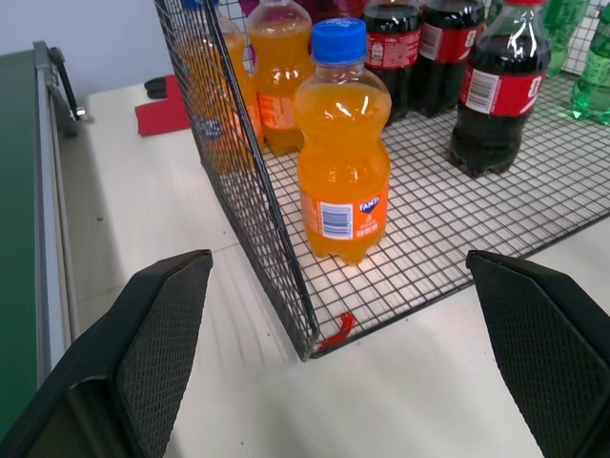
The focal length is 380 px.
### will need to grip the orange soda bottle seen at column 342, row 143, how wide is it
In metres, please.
0.049 m.

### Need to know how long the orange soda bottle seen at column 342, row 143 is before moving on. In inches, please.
6.1 in.

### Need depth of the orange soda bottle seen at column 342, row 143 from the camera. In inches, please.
8.6 in.

